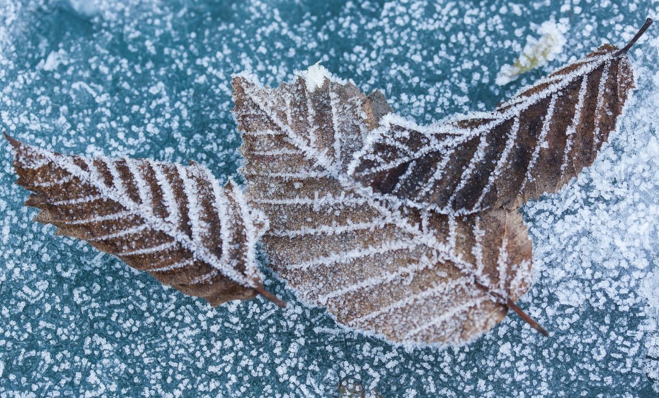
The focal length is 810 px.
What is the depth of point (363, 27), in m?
0.190
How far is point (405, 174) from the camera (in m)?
0.160
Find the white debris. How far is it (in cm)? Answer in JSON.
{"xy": [536, 50], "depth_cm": 18.4}
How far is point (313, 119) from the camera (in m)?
0.164
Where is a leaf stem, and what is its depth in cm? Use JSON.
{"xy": [526, 317], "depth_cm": 15.7}
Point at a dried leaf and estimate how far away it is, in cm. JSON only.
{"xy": [365, 226], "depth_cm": 16.2}
